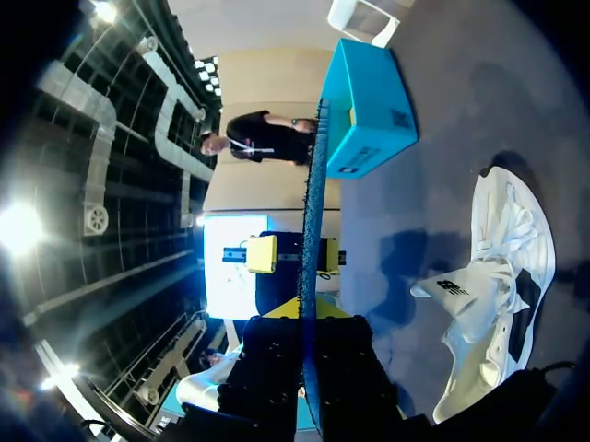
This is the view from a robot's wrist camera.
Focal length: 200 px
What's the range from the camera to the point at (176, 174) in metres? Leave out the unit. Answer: 4.36
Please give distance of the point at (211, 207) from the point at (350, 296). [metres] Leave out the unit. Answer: 1.65
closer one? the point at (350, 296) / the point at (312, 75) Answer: point at (350, 296)
